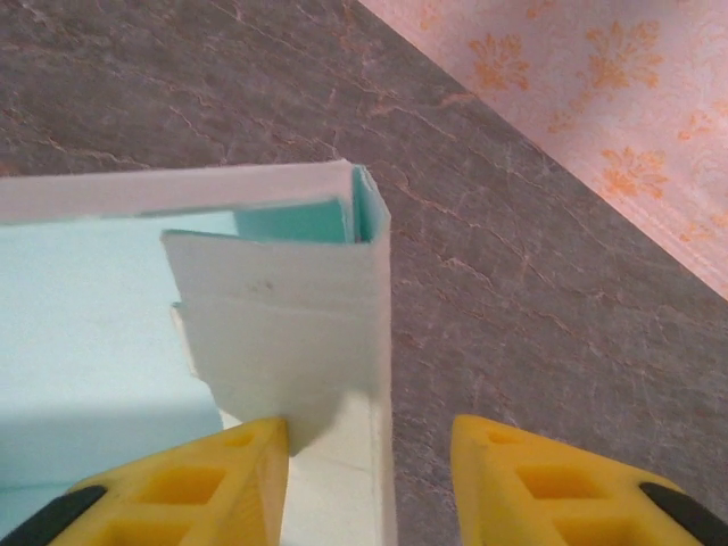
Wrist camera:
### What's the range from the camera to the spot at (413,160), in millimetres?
351 millimetres

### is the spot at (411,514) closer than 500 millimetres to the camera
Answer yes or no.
Yes

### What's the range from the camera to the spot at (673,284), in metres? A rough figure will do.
0.38 metres

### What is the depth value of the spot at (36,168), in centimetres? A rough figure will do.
27 centimetres

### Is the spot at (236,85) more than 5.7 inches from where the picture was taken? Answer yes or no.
Yes

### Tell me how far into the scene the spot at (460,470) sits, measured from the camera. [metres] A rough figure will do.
0.09 metres

